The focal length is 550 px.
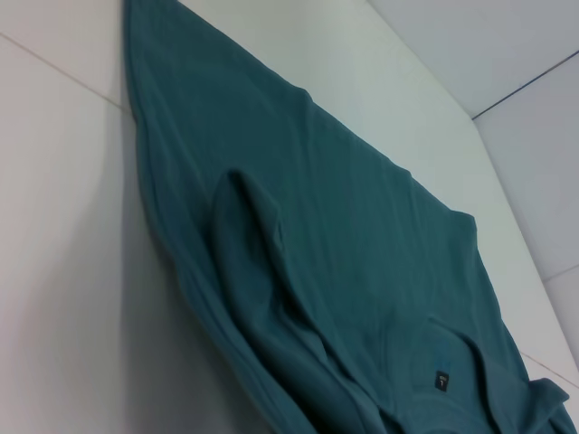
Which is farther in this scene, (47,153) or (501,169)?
(501,169)

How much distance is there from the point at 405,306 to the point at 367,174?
14.8 centimetres

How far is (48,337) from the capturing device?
0.215 metres

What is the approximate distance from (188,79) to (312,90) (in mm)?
199

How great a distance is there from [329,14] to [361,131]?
204 mm

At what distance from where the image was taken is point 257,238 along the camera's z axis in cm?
34.0

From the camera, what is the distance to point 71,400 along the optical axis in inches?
8.28

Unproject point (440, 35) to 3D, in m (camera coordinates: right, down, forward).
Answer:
(0.270, -0.321, 0.961)

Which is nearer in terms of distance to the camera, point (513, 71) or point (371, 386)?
point (371, 386)

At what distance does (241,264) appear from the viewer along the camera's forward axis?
0.314 metres

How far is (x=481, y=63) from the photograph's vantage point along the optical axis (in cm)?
101.8

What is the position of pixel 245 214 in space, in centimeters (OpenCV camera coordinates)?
(-2.4, -0.4, 34.1)

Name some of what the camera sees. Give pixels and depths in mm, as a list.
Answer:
- blue shirt (344, 272): 415 mm

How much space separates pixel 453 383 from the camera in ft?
1.491

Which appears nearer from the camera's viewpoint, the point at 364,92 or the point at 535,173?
the point at 364,92

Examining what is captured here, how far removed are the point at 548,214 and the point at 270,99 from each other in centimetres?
69.1

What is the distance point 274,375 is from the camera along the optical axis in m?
0.292

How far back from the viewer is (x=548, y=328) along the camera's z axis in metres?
0.808
